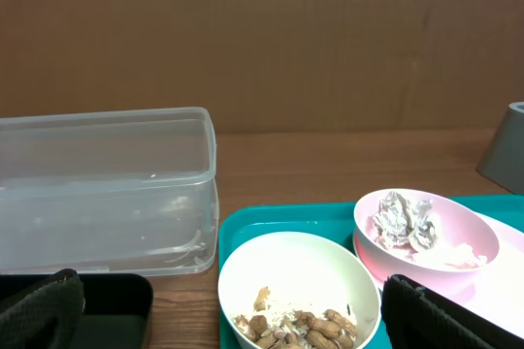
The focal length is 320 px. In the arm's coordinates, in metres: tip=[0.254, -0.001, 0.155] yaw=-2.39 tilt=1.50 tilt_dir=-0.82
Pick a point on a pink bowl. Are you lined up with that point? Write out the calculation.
Pink bowl: at (422, 241)
Going straight down, the gripper lands: below the image
Offset right in the image ≈ 0.183 m
Offset up in the image ≈ 0.165 m
Image right, in the arm's axes = (cos(yaw), sin(yaw)) = (cos(-2.39), sin(-2.39)) = (-0.731, -0.683)
Image up, in the arm's axes = (-sin(yaw), cos(yaw)) = (0.683, -0.731)
Move = offset right × image right + offset up × image up = 0.183 × (-0.731, -0.683) + 0.165 × (0.683, -0.731) = (-0.021, -0.246) m
Goal = tip + move = (0.254, -0.001) + (-0.021, -0.246) = (0.233, -0.247) m
Length of the move = √((-0.021)² + (-0.246)²) = 0.247 m
Lined up (within 0.02 m)? 0.247 ≥ 0.02, so no
